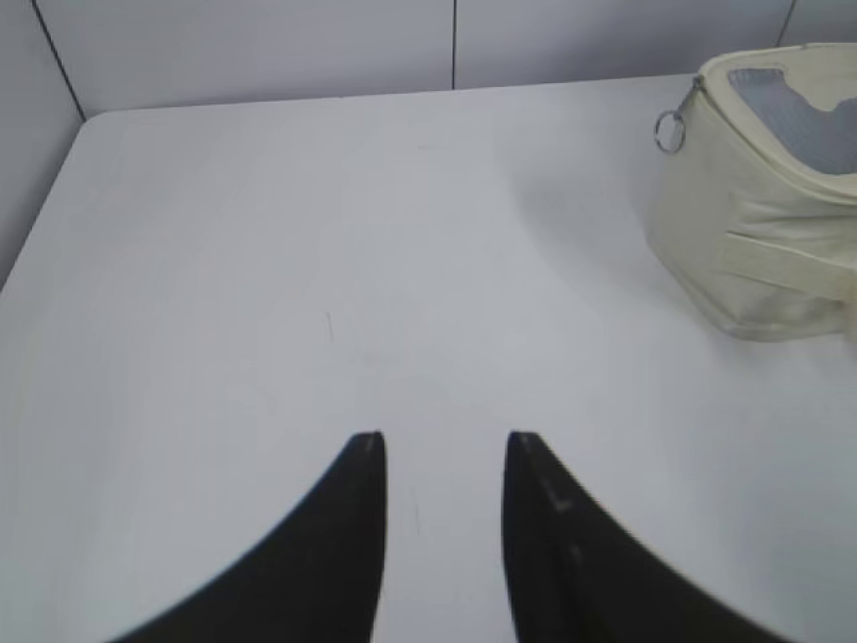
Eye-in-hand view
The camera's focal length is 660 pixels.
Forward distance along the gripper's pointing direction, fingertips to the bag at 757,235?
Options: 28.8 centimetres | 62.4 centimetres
28.8 centimetres
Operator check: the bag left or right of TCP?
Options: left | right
right
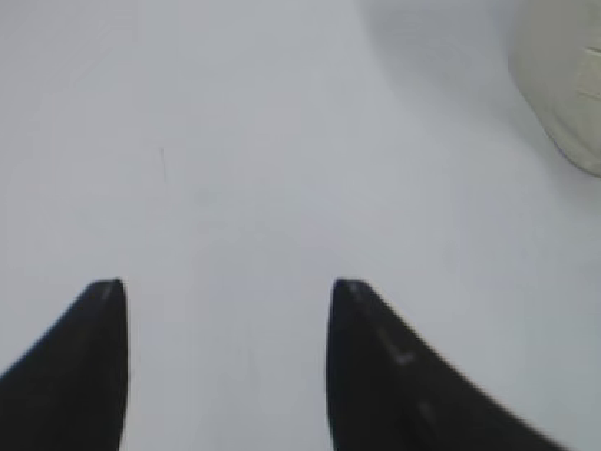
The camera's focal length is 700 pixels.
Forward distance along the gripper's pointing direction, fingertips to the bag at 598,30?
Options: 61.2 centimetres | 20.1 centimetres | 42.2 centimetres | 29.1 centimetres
29.1 centimetres
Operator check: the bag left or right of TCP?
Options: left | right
right
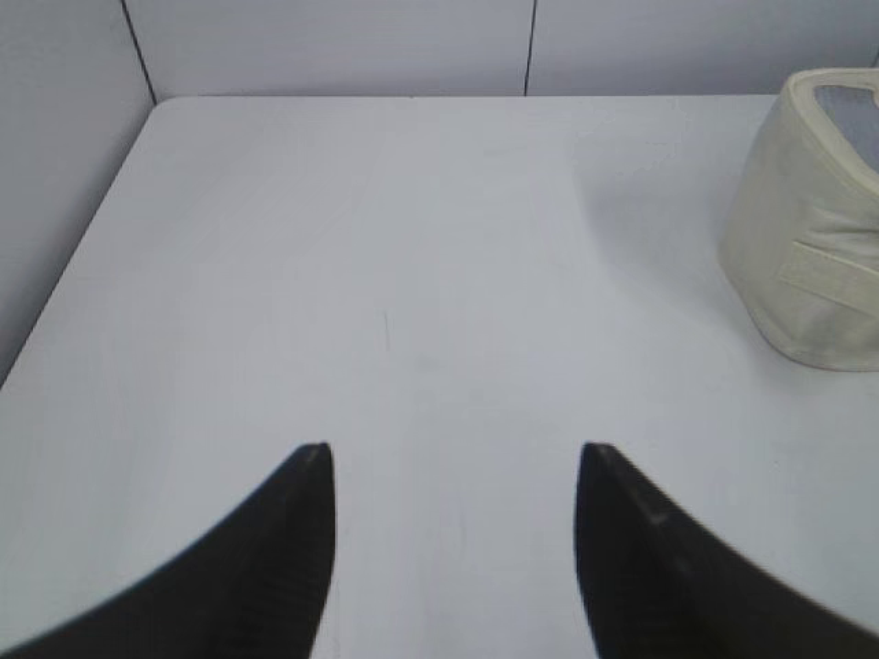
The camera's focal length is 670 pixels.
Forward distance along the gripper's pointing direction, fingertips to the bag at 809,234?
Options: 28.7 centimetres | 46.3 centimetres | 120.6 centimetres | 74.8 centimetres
28.7 centimetres
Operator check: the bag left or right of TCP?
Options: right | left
right
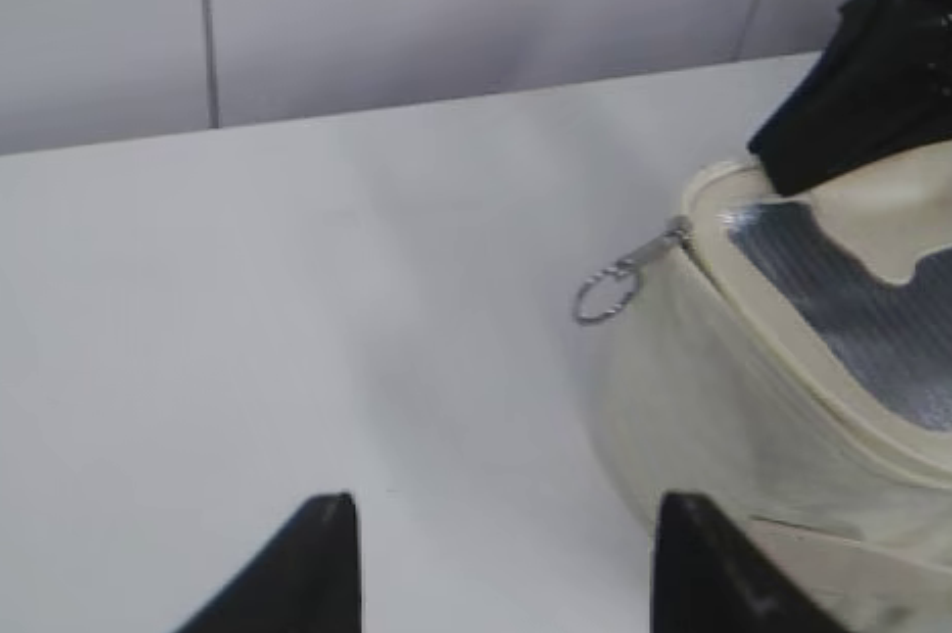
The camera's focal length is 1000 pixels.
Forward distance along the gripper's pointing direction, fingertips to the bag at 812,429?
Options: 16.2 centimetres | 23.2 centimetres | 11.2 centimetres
16.2 centimetres
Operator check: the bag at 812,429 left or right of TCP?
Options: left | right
right
